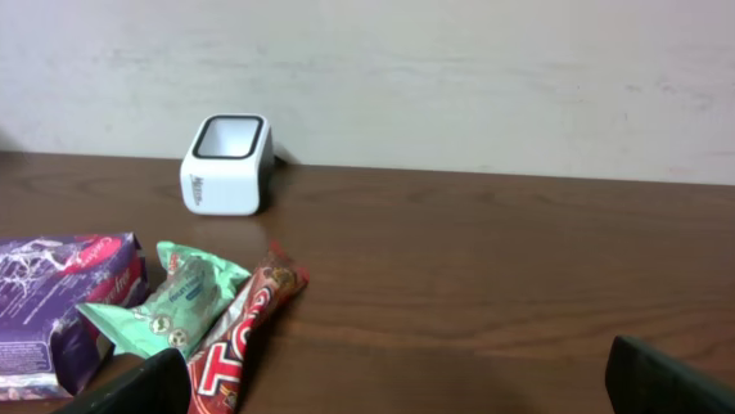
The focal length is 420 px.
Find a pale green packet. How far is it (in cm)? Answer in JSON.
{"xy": [170, 320], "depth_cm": 28.3}
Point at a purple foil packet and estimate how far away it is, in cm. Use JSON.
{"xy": [45, 271], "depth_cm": 29.5}
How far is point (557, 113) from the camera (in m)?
0.560
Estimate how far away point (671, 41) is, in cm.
50.7
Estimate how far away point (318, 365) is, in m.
0.303
